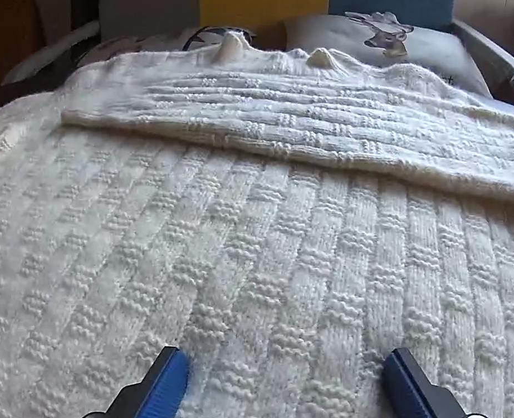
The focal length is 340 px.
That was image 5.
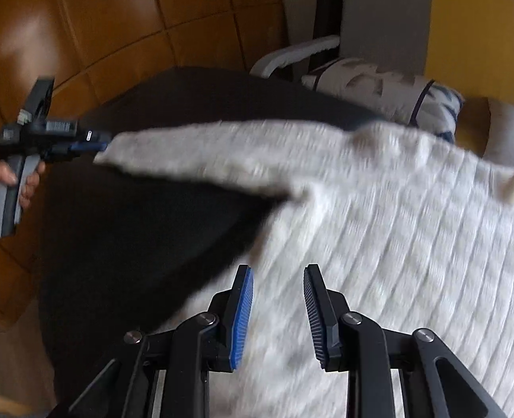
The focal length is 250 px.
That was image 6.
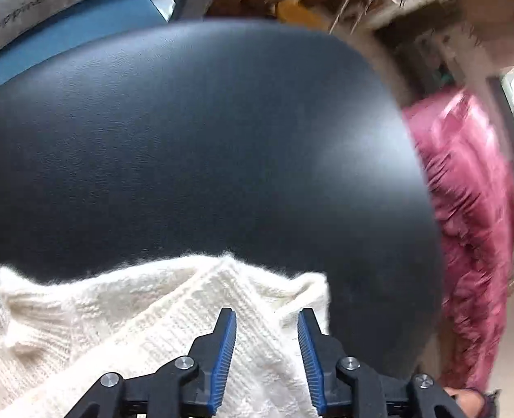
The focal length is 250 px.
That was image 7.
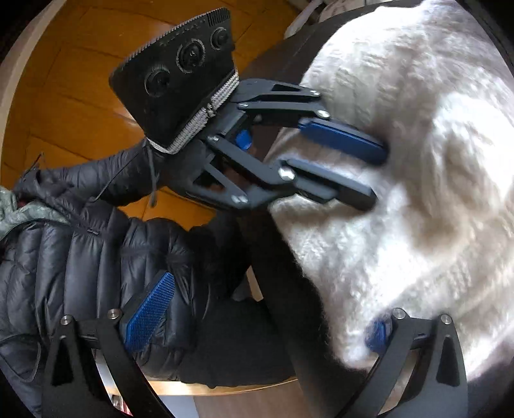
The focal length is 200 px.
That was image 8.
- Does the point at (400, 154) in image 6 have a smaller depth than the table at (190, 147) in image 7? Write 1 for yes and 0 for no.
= 0
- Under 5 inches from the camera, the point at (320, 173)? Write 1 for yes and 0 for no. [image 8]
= 1
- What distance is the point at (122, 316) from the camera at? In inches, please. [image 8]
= 2.3
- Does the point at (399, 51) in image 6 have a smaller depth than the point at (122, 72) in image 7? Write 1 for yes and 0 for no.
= 0
